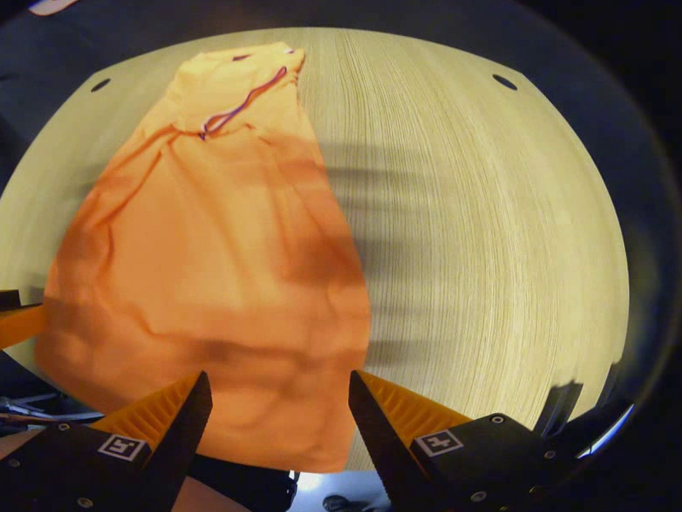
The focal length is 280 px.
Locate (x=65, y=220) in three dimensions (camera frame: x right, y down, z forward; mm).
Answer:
(-314, -54, 194)

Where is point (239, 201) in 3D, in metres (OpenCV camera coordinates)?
(-0.080, -0.051, 0.207)

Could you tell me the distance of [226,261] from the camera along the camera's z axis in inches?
7.47

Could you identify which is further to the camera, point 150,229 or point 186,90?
point 186,90

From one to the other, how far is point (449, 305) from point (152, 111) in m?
0.411

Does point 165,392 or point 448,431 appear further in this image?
point 165,392

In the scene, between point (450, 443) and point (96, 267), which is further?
point (96, 267)

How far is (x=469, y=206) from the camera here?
231mm

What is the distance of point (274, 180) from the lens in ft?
0.717

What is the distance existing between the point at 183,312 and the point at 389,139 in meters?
0.259

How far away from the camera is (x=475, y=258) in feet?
0.706

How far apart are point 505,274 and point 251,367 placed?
22.5cm

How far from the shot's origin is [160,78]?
0.289m

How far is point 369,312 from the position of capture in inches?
7.58

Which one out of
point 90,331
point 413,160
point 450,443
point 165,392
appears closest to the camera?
point 450,443

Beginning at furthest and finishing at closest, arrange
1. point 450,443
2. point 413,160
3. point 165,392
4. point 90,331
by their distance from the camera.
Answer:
1. point 413,160
2. point 90,331
3. point 165,392
4. point 450,443

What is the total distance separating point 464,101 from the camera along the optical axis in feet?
0.966

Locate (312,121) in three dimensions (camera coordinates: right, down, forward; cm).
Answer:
(-2.2, -16.1, 25.8)

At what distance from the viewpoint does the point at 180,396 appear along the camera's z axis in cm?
9.9

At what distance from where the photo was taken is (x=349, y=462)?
155mm

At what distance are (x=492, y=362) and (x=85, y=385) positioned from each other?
0.357 meters

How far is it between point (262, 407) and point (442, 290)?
0.165 metres

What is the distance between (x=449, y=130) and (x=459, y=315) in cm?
22.4
